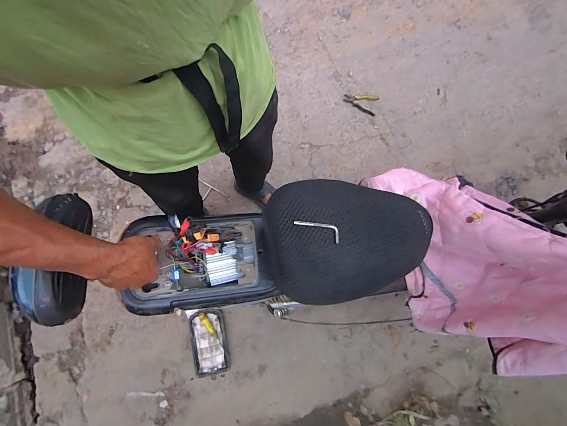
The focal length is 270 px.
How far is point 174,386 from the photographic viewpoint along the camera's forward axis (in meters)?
1.13

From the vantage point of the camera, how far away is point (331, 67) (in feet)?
4.94

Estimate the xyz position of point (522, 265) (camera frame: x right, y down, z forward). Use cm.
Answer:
(52.3, 11.5, 58.2)

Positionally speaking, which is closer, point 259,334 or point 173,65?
point 173,65

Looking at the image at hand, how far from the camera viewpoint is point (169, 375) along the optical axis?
3.761 ft

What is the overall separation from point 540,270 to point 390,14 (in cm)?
170.6

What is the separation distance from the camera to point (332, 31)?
1.56 m

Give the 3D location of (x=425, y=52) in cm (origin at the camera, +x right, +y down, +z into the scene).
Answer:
(82.5, -93.3, 155.1)

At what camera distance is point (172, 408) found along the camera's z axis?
1.12 m

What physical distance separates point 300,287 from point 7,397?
1577 mm

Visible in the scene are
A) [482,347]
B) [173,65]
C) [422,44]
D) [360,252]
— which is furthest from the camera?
[422,44]

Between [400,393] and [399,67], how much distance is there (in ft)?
5.45

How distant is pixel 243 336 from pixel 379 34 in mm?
1814

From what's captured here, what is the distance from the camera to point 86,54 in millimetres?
217

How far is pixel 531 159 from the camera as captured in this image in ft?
4.90

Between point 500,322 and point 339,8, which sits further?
point 339,8

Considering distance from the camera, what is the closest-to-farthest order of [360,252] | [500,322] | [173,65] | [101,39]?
1. [101,39]
2. [173,65]
3. [360,252]
4. [500,322]

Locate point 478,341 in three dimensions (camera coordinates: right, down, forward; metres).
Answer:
(0.930, 0.611, 1.270)

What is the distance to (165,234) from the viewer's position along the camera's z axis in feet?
1.88

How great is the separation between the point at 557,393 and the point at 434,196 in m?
1.12

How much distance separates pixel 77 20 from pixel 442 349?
1580 mm

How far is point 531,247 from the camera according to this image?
513 millimetres
